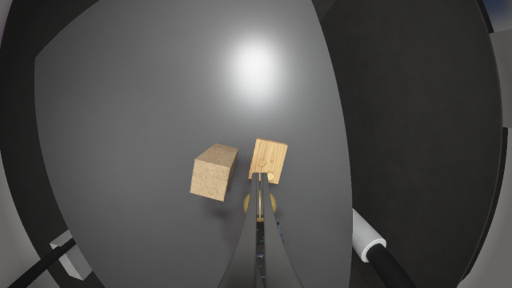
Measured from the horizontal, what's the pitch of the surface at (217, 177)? around 0°
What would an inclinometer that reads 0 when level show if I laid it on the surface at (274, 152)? around 0°
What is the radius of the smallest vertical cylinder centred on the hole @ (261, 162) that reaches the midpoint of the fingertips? around 4.8 centimetres
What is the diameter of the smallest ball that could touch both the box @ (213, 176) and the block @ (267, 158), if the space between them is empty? around 3.0 centimetres
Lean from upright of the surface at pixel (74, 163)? around 90°
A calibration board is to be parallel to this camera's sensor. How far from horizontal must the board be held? around 9°
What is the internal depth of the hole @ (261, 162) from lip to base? around 0.6 centimetres
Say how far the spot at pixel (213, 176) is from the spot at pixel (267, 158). around 14.5 centimetres
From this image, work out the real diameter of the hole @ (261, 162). around 1.7 centimetres
